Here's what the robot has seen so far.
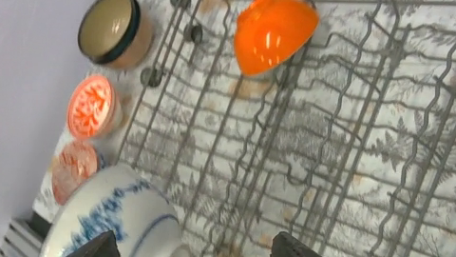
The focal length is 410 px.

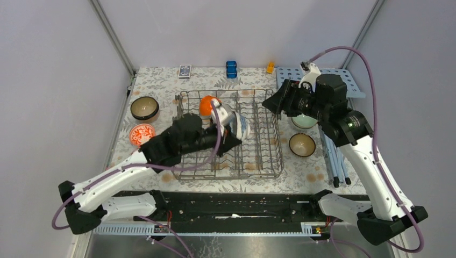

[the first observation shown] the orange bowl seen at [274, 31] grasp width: 10.4 centimeters
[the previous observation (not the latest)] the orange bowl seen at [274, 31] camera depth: 48.3 centimeters
